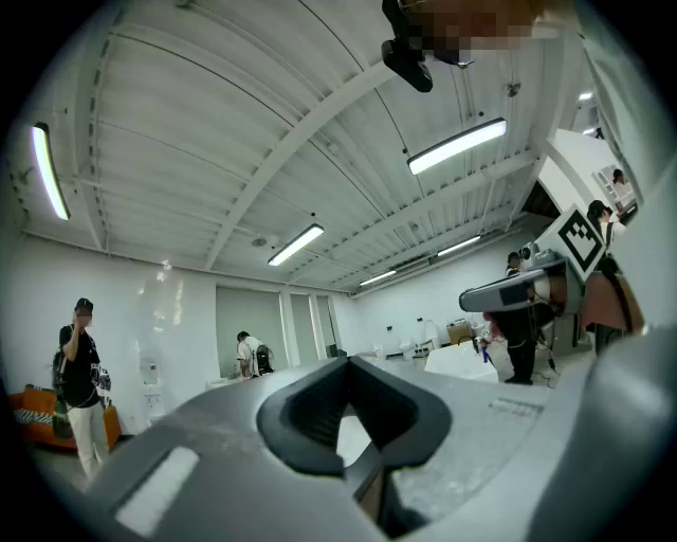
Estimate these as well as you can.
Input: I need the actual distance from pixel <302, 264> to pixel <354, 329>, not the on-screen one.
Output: About 302.4 centimetres apart.
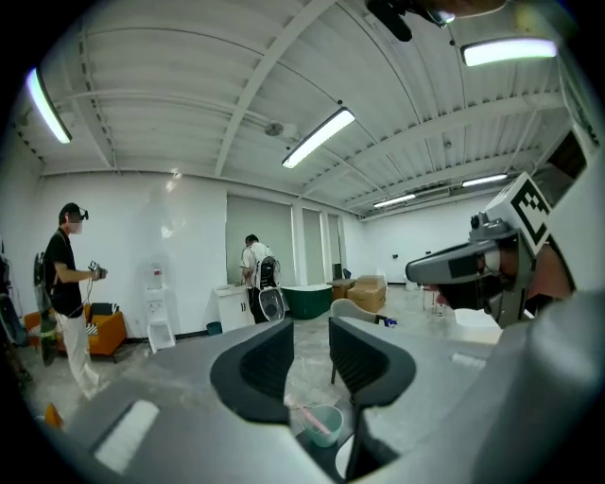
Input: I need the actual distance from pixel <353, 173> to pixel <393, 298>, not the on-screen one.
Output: About 303.2 centimetres apart.
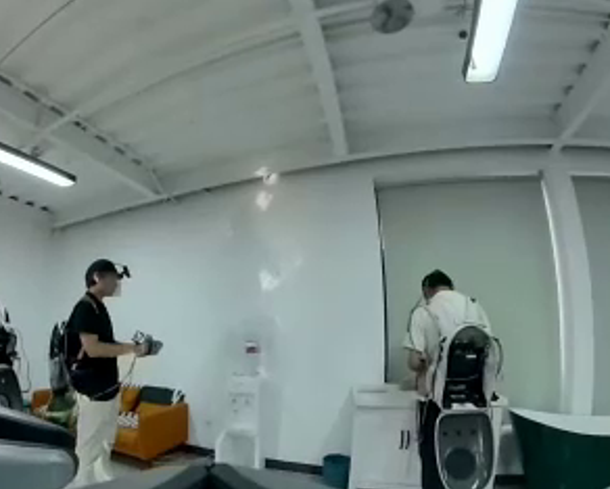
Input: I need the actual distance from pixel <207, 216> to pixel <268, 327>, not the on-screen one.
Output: About 126.9 centimetres apart.
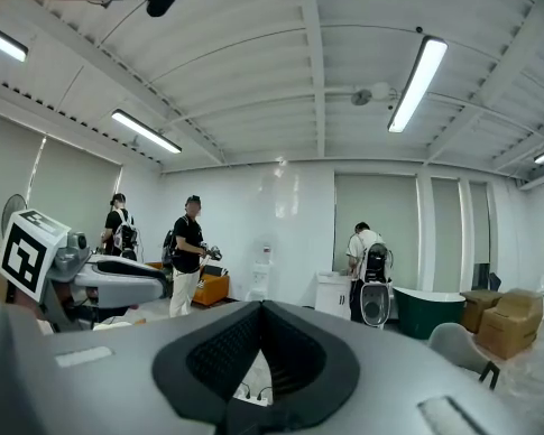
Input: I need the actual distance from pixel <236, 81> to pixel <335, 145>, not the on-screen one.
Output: About 183.7 centimetres apart.
